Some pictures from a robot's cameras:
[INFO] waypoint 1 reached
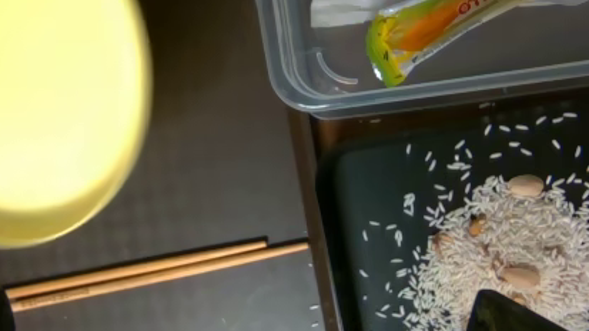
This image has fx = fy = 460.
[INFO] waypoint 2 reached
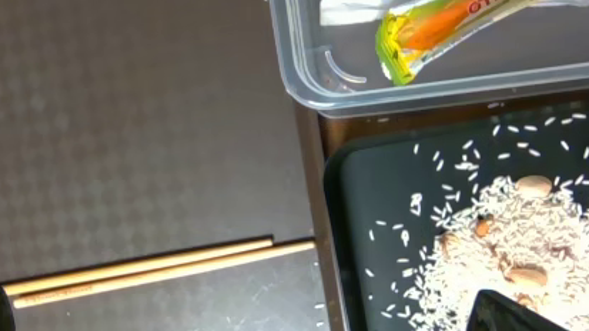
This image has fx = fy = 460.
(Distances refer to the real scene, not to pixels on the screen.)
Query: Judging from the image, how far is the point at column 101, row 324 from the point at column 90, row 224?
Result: 3.0 inches
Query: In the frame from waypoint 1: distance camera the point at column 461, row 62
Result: The camera is 11.1 inches from the point at column 461, row 62.
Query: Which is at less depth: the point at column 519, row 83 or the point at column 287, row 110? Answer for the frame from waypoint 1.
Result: The point at column 519, row 83 is in front.
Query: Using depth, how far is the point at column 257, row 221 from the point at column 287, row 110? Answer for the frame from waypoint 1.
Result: About 3.0 inches, straight-line.
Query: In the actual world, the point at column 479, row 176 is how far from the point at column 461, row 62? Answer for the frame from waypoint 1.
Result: 2.7 inches or so.
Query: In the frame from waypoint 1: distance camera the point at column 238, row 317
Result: Somewhere near 12.5 inches.
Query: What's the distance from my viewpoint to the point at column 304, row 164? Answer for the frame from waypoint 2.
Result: Its depth is about 12.0 inches.
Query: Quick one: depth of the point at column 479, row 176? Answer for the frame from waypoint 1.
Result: Its depth is about 11.5 inches.
